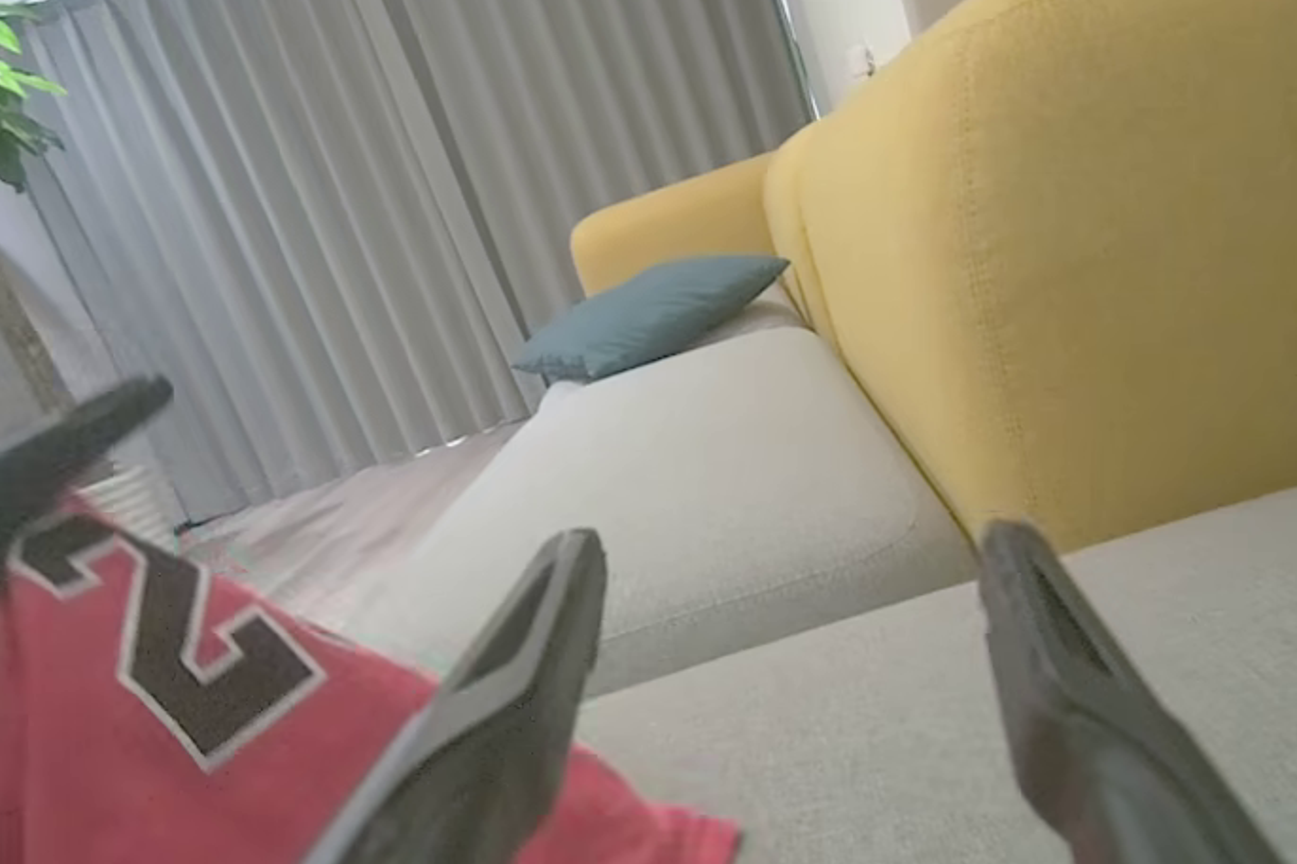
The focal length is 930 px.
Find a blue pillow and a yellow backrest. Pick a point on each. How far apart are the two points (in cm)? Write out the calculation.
Blue pillow: pixel (639, 318), depth ~ 176.6 cm
Yellow backrest: pixel (1103, 214), depth ~ 53.8 cm
Offset in the image plane ~ 47.9 cm
Depth offset = 176.6 - 53.8 = 122.8 cm
Total distance = sqrt(offset in the image plane**2 + depth offset**2) = sqrt(47.9**2 + 122.8**2) = 131.8 cm
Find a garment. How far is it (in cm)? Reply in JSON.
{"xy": [161, 734], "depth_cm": 22.6}
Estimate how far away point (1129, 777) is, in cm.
7.5
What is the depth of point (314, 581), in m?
2.415
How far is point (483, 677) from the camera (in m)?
0.087
